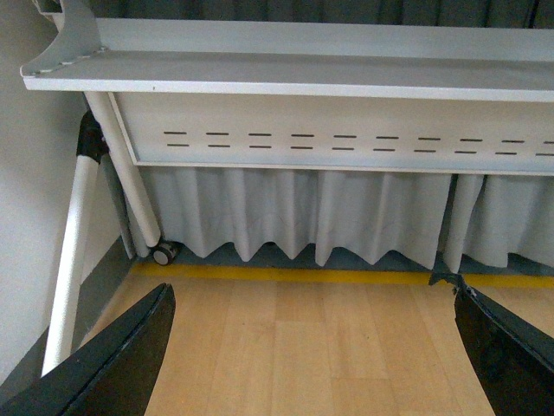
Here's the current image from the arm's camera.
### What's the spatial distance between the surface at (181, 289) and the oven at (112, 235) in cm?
No oven in view

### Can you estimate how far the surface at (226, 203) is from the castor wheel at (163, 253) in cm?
22.4 cm

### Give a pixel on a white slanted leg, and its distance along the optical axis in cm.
(73, 250), 61.8 cm

